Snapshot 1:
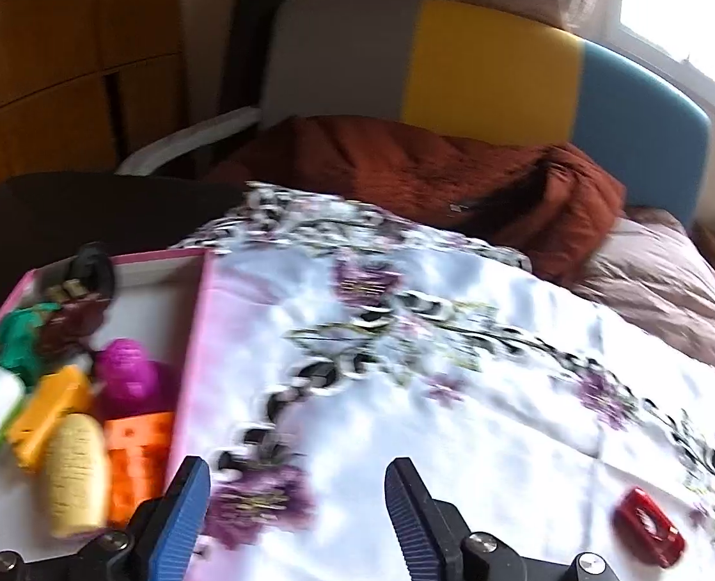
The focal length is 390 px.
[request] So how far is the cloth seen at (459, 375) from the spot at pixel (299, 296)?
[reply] 139mm
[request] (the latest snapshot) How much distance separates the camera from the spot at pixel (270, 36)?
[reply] 879mm
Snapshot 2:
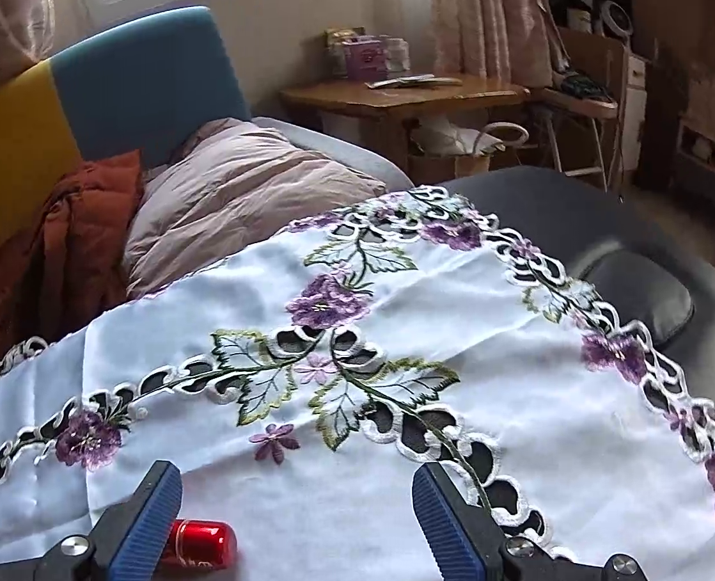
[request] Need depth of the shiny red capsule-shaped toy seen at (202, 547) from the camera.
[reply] 148mm
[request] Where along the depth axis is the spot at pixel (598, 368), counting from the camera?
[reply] 239mm
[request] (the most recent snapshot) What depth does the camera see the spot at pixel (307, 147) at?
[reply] 650mm
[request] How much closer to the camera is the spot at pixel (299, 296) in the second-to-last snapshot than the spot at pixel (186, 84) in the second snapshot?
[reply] 405mm
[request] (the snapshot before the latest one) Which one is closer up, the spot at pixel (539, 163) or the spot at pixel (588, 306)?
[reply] The spot at pixel (588, 306)
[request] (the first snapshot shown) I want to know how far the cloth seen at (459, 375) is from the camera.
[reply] 272mm
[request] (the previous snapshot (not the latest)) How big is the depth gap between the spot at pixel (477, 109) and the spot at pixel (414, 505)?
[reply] 707mm
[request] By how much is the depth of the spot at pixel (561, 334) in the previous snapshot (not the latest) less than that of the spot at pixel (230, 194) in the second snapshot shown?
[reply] 157mm
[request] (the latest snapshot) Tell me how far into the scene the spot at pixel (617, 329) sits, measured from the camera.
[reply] 267mm
